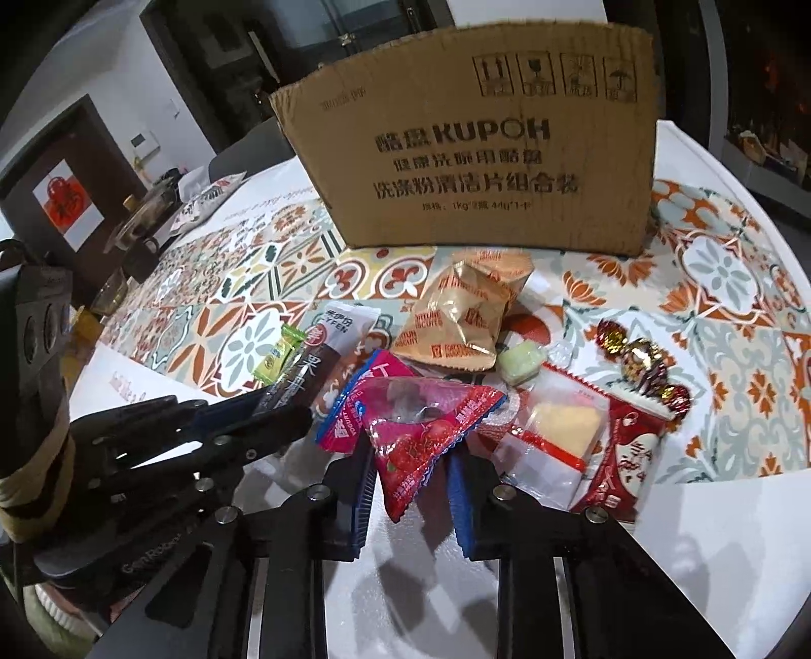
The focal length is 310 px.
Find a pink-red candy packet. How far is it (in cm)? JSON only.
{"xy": [415, 419], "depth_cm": 10.3}
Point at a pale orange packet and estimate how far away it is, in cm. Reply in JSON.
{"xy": [451, 328], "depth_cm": 13.9}
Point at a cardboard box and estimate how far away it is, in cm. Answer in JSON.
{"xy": [500, 134], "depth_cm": 13.2}
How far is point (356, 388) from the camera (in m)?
0.123
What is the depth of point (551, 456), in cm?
11.4
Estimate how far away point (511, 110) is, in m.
0.117
